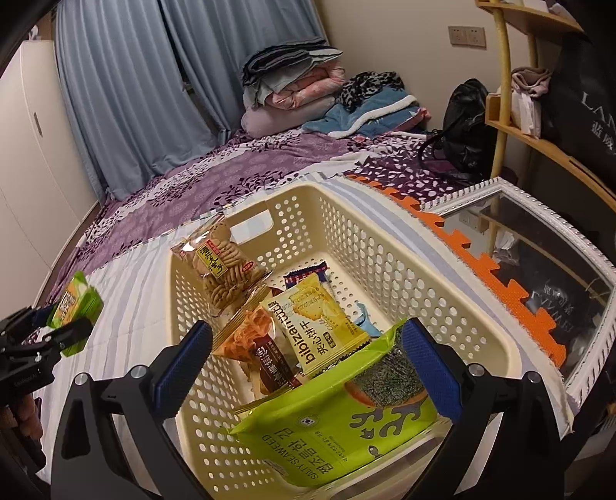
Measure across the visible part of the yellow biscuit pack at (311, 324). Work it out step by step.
Physical size ≈ 4.7 cm
Opposite edges: (288, 339), (340, 307)
Size in the image = √((340 - 288)² + (339 - 307)²) = 61 px
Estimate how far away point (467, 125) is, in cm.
48.0
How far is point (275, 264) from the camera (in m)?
0.317
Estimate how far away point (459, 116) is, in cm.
52.7
